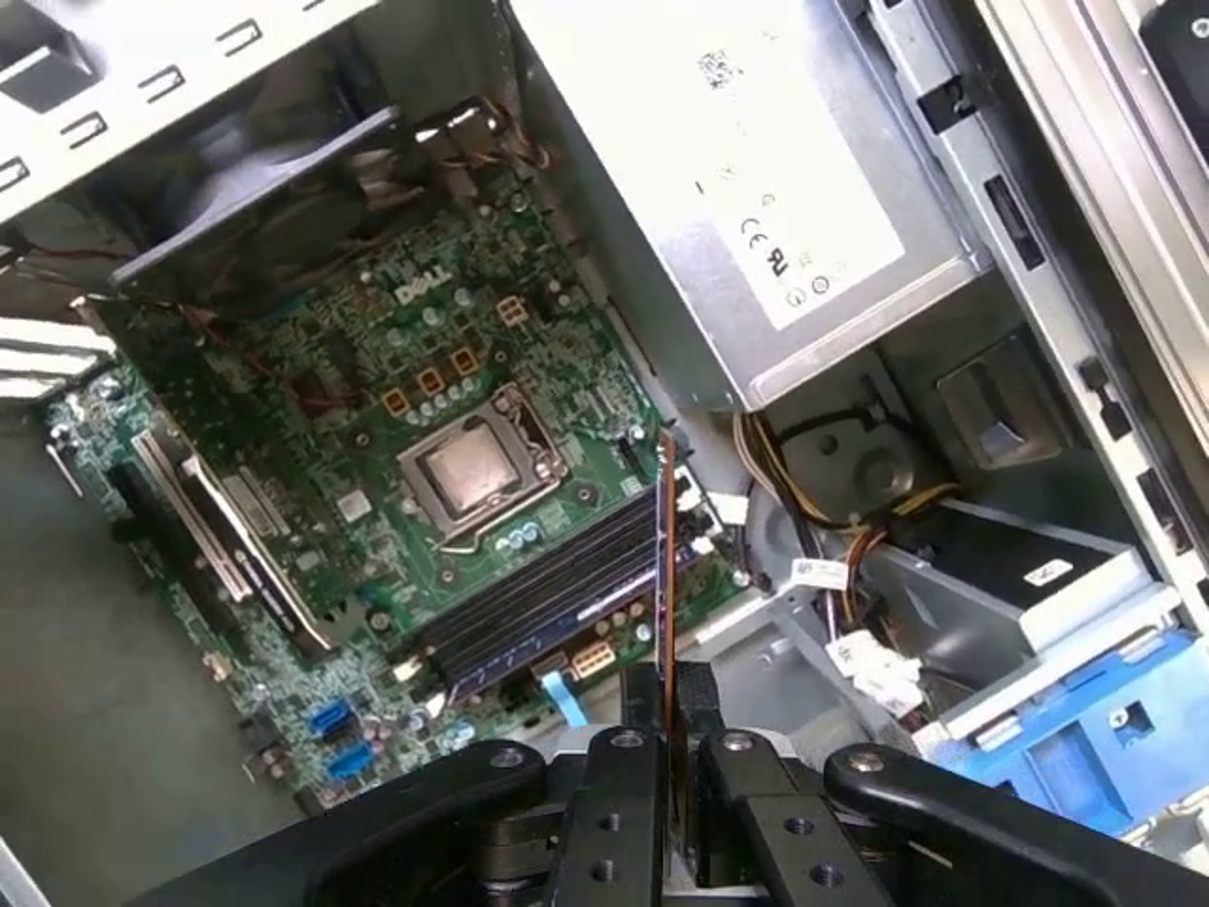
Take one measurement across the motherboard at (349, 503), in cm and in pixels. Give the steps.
Physical size ≈ 24.6 cm
Edge pixels: (154, 577), (644, 393)
Apparent size = √((644 − 154)² + (577 − 393)²) = 523 px
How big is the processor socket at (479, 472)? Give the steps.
Physical size ≈ 6.7 cm
Edge pixels: (423, 510), (544, 429)
Apparent size = √((544 − 423)² + (510 − 429)²) = 146 px
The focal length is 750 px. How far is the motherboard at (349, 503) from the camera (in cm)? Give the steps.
Distance = focal length × physical size / apparent size = 750 × 24.6 / 523 = 35.3 cm
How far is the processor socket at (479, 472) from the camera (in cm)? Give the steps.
Distance = focal length × physical size / apparent size = 750 × 6.7 / 146 = 34.4 cm
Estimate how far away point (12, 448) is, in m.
0.321
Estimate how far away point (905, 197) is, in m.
0.207
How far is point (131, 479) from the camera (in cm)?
33.7
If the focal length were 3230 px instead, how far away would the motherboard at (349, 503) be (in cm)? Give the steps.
Distance = focal length × physical size / apparent size = 3230 × 24.6 / 523 = 151.9 cm
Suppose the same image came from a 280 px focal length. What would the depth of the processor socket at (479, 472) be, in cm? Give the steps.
Distance = focal length × physical size / apparent size = 280 × 6.7 / 146 = 12.8 cm
